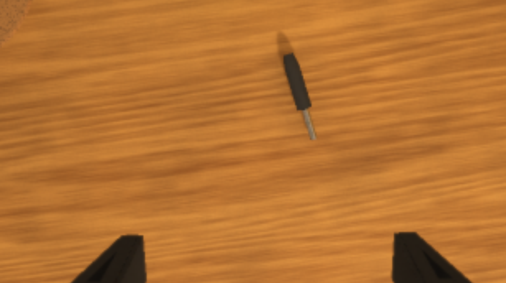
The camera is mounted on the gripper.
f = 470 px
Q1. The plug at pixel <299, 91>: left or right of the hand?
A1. right

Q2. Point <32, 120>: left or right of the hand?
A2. left

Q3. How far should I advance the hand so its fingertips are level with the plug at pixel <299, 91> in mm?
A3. 134 millimeters

